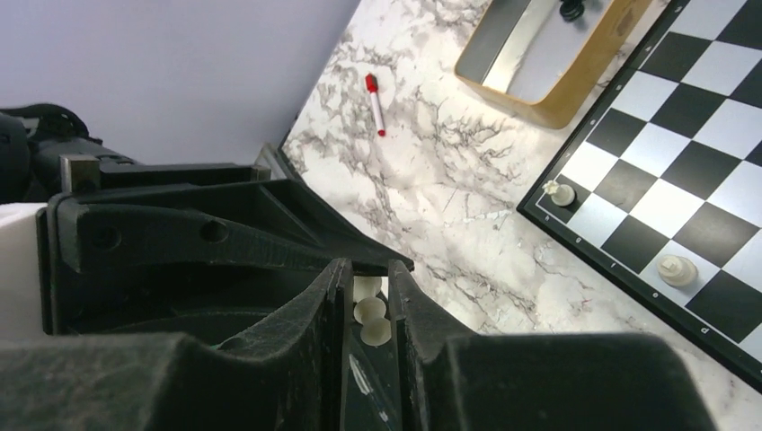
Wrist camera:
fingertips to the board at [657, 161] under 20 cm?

no

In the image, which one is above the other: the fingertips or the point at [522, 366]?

the fingertips

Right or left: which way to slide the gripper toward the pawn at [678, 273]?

right

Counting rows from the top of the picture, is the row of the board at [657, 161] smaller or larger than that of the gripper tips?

smaller

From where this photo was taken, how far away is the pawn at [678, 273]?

24.8 cm

